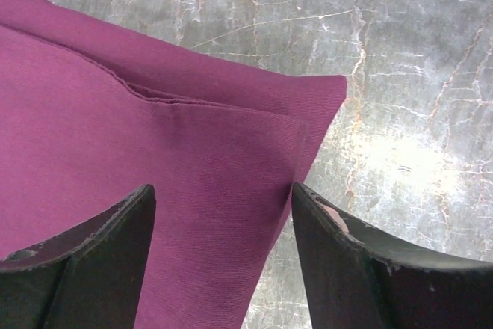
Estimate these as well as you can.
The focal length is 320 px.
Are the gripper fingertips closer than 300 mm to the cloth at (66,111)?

Yes.

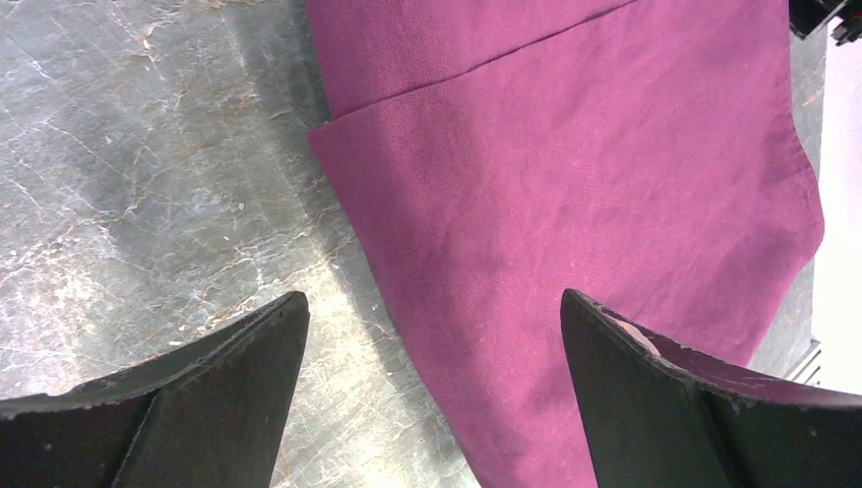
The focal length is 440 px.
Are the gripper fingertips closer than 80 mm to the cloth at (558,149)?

No.

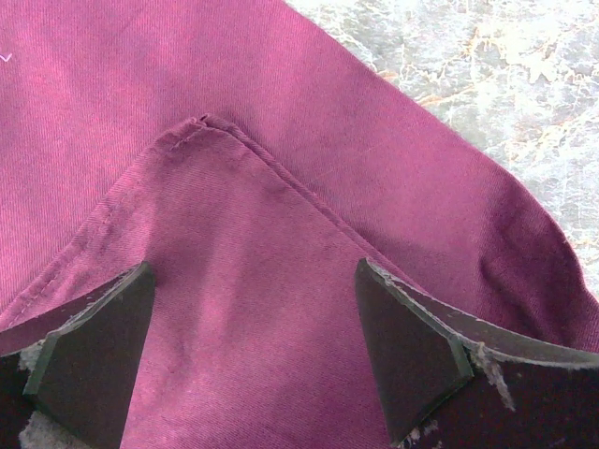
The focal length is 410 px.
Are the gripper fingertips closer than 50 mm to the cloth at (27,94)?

No.

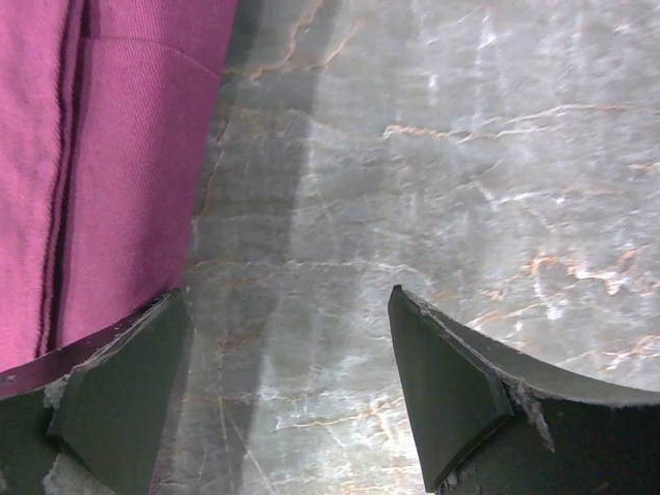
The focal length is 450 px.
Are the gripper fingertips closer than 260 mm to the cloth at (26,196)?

Yes.

